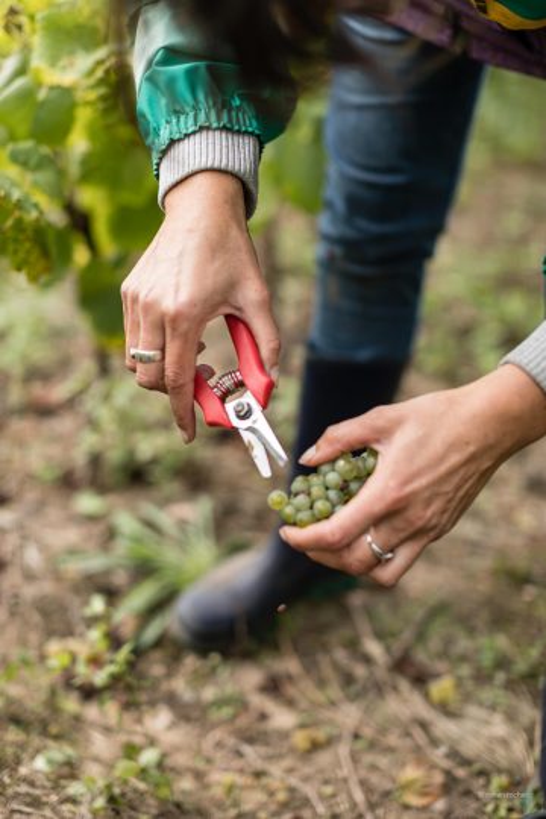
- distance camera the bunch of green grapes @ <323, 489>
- 94 centimeters
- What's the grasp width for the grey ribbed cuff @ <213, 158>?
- 7 centimeters
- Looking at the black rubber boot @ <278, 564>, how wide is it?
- 9 centimeters
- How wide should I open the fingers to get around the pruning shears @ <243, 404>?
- 5 centimeters
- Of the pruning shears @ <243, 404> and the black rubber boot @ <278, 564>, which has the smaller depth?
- The pruning shears
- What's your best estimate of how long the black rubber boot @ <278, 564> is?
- 33 centimeters
